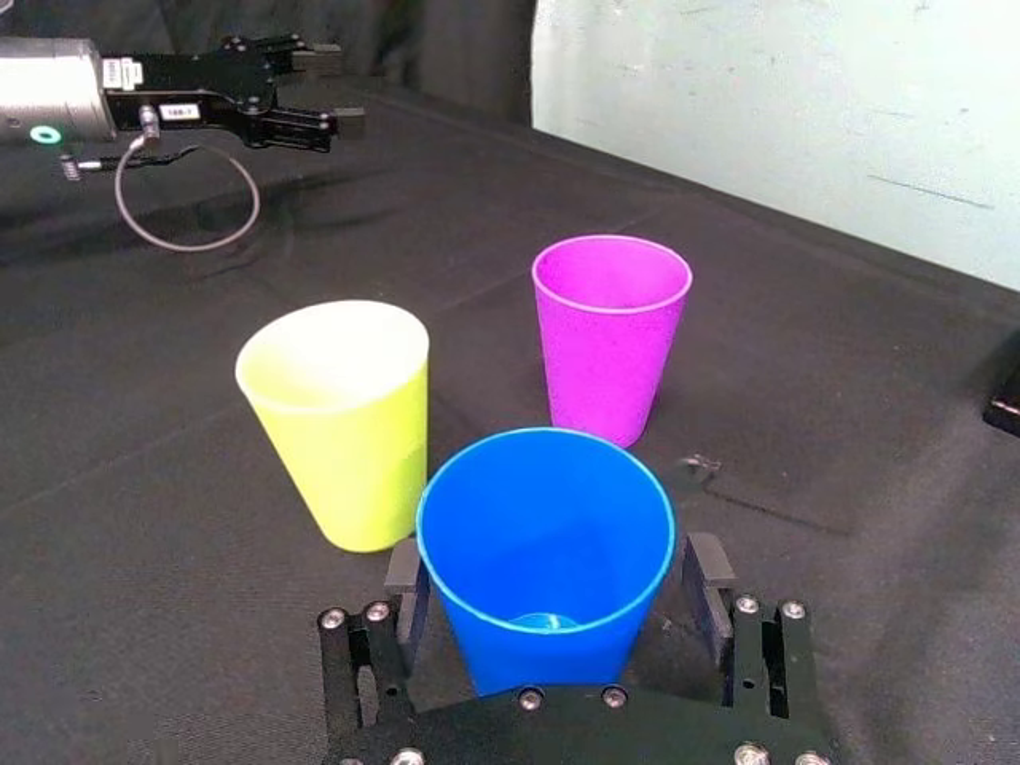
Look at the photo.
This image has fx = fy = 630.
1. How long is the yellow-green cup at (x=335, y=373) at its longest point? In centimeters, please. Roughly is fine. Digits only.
9
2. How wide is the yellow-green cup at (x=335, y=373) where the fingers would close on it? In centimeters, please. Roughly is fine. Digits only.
5
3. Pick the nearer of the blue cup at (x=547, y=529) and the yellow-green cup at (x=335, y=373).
blue cup
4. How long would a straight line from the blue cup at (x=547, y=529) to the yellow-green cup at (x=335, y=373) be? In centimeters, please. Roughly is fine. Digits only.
10
